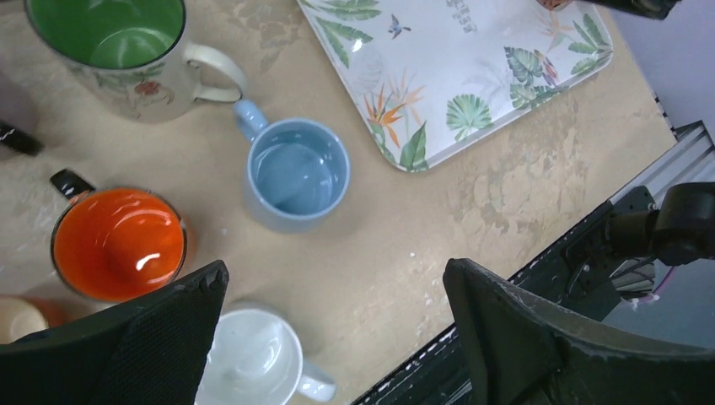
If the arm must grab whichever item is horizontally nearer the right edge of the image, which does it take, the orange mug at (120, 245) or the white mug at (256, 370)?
the white mug
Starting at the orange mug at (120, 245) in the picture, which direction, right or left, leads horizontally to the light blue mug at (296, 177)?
right
